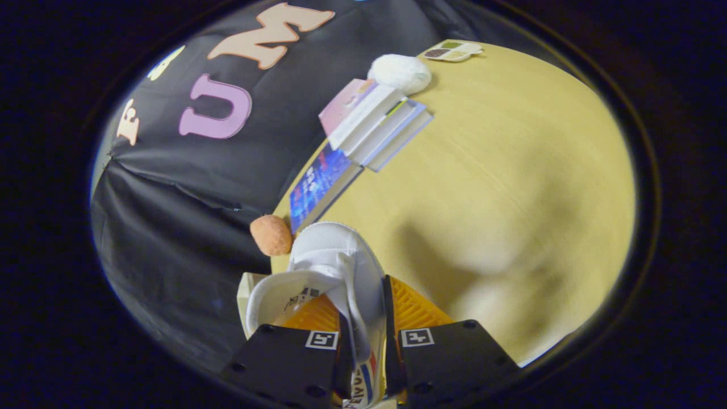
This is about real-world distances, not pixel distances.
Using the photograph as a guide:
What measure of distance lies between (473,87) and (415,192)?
0.28m

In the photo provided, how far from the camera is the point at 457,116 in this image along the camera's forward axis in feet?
0.84

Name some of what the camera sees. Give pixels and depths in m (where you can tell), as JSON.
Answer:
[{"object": "wooden table", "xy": [511, 187], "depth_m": 0.178}, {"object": "white fluffy ball", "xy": [400, 72], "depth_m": 0.263}, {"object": "white sneaker", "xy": [335, 255]}, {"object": "orange ball", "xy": [271, 234], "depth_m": 0.484}, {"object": "blue book", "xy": [318, 187], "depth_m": 0.427}, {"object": "small palette-like tray", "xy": [452, 51]}]

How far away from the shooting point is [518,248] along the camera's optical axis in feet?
0.51

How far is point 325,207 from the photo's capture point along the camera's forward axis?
0.43 meters

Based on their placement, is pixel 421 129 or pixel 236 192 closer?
pixel 421 129

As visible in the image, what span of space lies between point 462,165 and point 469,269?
16.2 cm

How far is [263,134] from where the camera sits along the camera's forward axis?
58.9cm

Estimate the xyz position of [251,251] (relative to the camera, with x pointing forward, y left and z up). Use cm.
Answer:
(75.0, 55.6, -21.8)

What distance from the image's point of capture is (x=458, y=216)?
0.729 feet

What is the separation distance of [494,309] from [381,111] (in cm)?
36.7

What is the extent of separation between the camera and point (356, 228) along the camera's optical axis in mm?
346

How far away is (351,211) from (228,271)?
68.5 cm

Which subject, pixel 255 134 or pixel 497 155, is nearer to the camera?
pixel 497 155

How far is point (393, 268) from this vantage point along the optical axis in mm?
262

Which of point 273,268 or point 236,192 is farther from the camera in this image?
point 236,192

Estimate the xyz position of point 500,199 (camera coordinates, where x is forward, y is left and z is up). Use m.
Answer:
(0.186, -0.161, 0.017)

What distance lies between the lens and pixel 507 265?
0.516 ft
